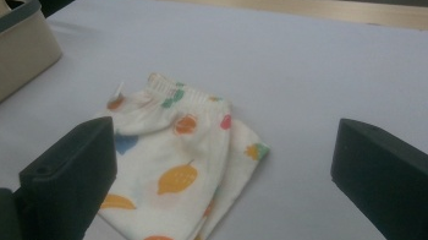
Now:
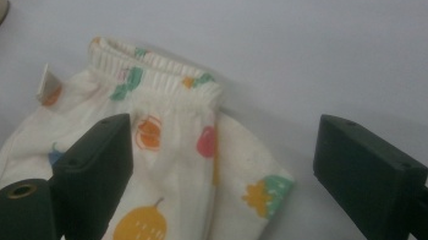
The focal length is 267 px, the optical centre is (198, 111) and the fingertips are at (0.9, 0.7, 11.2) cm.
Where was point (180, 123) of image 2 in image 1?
[209, 116]
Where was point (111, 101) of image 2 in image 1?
[161, 107]
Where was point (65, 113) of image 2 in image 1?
[125, 113]
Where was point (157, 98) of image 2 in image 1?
[193, 105]
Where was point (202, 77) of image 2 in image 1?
[220, 97]
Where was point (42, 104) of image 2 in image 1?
[107, 108]
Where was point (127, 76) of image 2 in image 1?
[174, 94]
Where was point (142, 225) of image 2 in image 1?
[179, 174]
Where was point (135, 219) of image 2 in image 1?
[174, 172]
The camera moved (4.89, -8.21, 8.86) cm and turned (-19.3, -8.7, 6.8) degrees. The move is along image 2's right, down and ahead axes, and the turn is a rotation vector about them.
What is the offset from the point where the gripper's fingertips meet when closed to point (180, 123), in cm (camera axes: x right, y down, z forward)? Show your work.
In image 1: (209, 116)
Lens distortion: small
Corrected for the turn = (209, 116) rotated by (19.3, 8.7, -6.8) degrees = (247, 18)
Parallax in y = 18 − 123 = -105 px
Pixels from centre = 18 − 111 = -93 px
Depth = (focal length × move down − pixels from centre × move ahead) / parallax = (267 × (-8.21) − (-93) × 8.86) / (-105) = (-2192.07 − (-823.98)) / (-105) = -1368.09 / (-105) = 13.0 cm
Right of the camera = (x − centre x) × depth / focal length = (180 − 198) × 13.0 / 267 = -0.9 cm
Down from the camera = (y − centre y) × depth / focal length = (123 − 111) × 13.0 / 267 = 0.6 cm
Offset = (right, down, depth) − fingertips = (-0.9, 0.6, 13.0) − (0.9, 0.7, 11.2) = (-1.8, -0.1, 1.8) cm
Is that point where the fingertips would close? no
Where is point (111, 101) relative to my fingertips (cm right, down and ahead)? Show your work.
In image 1: (161, 107)
Lens distortion: small
Corrected for the turn = (161, 107) rotated by (19.3, 8.7, -6.8) degrees = (195, 16)
Parallax in y = 16 − 101 = -85 px
Pixels from centre = 16 − 111 = -95 px
Depth = (focal length × move down − pixels from centre × move ahead) / parallax = (267 × (-8.21) − (-95) × 8.86) / (-85) = (-2192.07 − (-841.7)) / (-85) = -1350.37 / (-85) = 15.9 cm
Right of the camera = (x − centre x) × depth / focal length = (111 − 198) × 15.9 / 267 = -5.2 cm
Down from the camera = (y − centre y) × depth / focal length = (101 − 111) × 15.9 / 267 = -0.6 cm
Offset = (right, down, depth) − fingertips = (-5.2, -0.6, 15.9) − (0.9, 0.7, 11.2) = (-6.1, -1.3, 4.7) cm
Is that point where the fingertips would close? no
